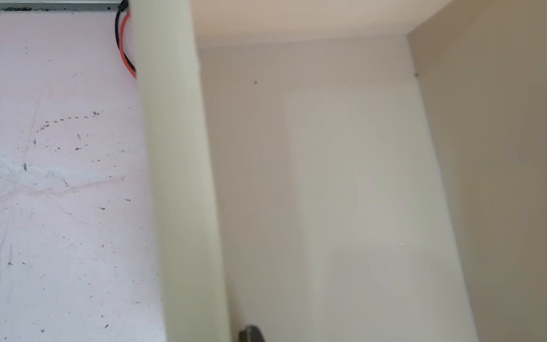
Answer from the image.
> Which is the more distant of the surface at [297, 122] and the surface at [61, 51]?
the surface at [61, 51]
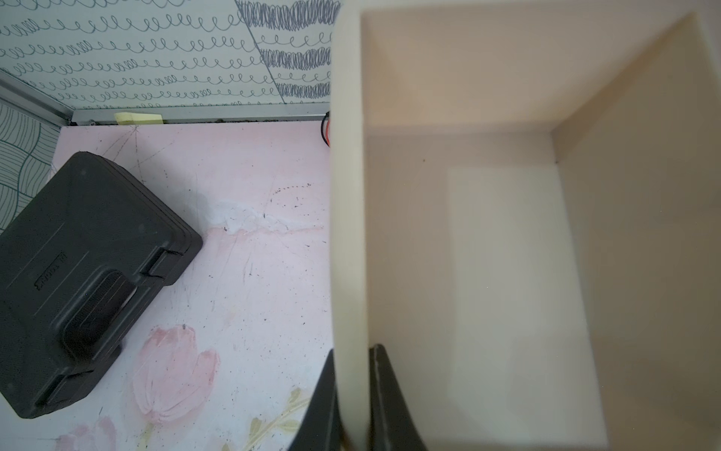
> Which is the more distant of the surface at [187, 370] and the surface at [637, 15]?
the surface at [187, 370]
